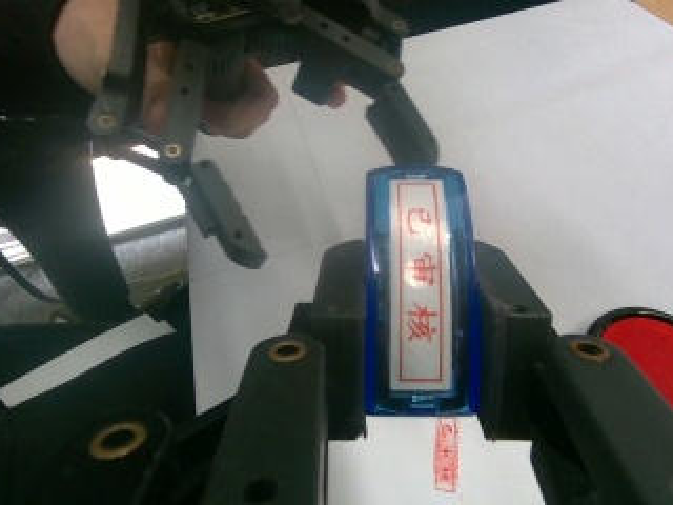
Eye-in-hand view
| farther target (the point at (62, 167), the point at (141, 358)) | The point at (62, 167). |
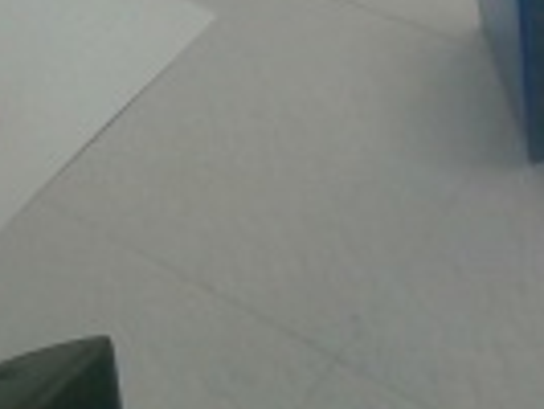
| farther target (the point at (468, 92), the point at (537, 226)) | The point at (468, 92). |
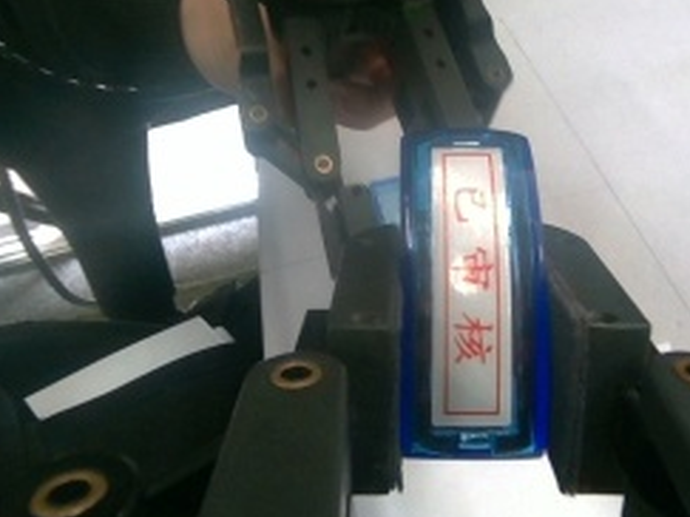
| farther target (the point at (540, 350), the point at (41, 126)) | The point at (41, 126). |
